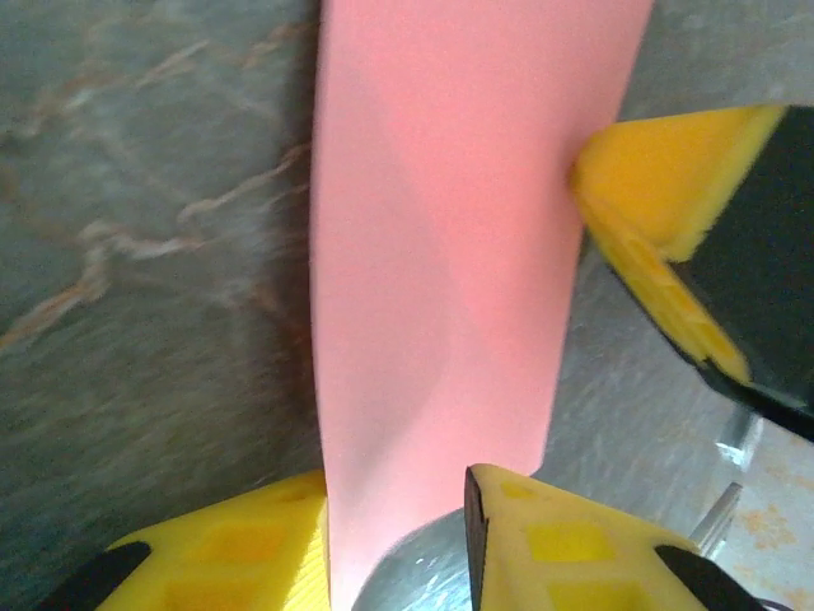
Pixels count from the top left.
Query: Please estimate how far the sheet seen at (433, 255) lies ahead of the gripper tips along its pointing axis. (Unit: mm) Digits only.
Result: 28
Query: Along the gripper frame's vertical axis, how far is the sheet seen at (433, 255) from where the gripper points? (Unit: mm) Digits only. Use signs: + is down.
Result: -37
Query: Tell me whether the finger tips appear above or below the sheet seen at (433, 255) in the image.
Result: below
